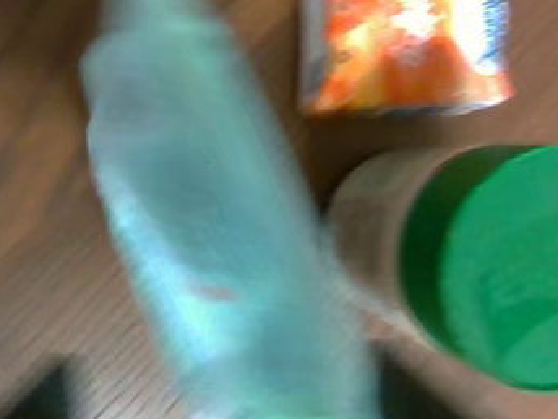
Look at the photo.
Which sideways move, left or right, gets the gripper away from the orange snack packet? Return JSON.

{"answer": "left"}

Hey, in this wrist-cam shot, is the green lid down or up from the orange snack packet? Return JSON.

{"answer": "down"}

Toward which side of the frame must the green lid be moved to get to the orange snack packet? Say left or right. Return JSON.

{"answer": "left"}

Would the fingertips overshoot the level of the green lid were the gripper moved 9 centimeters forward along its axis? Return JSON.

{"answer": true}

